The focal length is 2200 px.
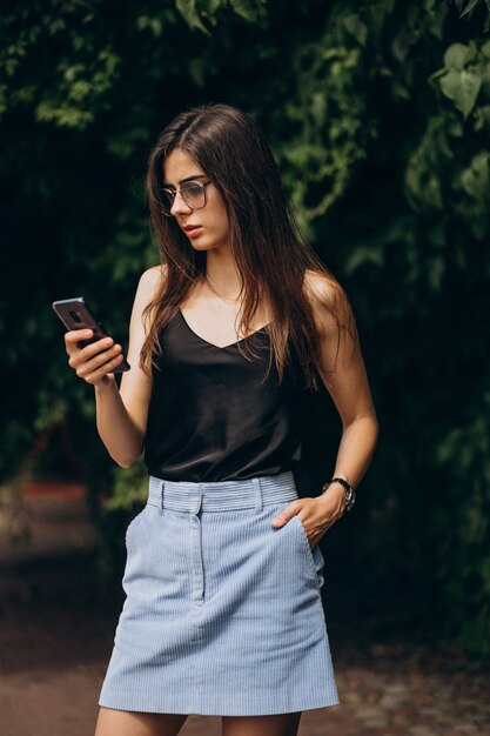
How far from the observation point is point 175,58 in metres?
8.81

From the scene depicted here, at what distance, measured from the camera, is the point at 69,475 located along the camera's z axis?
2553cm

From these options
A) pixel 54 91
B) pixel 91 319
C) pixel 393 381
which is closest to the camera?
pixel 91 319

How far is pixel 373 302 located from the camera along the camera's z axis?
9551mm

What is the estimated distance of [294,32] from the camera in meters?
8.90

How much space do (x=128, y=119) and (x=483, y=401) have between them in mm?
2227

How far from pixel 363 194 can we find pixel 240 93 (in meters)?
0.68

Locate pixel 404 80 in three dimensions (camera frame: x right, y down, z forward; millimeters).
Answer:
(600, -1079, 8265)

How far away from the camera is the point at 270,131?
9034 millimetres

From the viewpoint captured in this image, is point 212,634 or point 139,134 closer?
point 212,634

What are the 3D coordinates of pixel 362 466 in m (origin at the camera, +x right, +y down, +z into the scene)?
(0.29, 0.25, 5.52)

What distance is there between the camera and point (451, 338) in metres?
10.2

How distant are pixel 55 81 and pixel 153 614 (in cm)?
417

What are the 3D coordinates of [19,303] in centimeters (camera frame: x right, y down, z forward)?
(-103, -29, 1005)

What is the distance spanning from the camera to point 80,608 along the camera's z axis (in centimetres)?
1338

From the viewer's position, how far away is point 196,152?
5192mm

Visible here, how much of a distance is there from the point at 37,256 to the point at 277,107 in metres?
1.66

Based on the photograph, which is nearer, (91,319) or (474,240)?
(91,319)

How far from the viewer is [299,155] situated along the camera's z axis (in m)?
8.81

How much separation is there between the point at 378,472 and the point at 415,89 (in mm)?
3601

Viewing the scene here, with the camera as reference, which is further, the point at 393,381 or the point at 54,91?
the point at 393,381

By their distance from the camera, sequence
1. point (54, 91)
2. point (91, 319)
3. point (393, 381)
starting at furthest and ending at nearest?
point (393, 381) → point (54, 91) → point (91, 319)

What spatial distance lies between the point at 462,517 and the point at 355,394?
17.3ft
